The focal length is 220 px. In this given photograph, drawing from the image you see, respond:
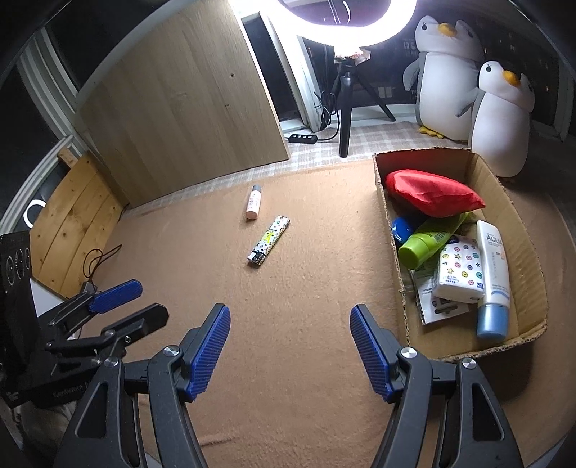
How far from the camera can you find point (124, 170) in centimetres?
49.6

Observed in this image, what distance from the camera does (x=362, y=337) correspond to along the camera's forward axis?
0.096 meters

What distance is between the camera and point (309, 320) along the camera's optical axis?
0.243 m

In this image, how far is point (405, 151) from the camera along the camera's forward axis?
0.253 meters

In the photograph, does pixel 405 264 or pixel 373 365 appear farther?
pixel 405 264

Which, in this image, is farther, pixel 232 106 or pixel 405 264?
pixel 232 106

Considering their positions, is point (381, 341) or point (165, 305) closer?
point (381, 341)

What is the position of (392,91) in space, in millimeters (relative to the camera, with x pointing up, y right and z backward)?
(374, 244, -388)

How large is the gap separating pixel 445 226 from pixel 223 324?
9.33 inches

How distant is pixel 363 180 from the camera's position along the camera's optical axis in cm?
33.3

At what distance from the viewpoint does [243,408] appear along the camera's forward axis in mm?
204

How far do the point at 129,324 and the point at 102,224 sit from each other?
67.8cm

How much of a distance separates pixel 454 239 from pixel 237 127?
420mm

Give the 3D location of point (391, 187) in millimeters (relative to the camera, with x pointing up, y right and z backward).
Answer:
(70, 114, -223)

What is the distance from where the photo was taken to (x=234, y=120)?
38.1 cm

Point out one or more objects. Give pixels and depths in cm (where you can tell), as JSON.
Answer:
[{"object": "patterned lighter", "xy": [268, 242], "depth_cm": 31.2}, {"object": "cardboard box", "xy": [504, 187]}]

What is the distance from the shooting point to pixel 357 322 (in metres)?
0.106

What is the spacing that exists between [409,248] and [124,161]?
703 mm
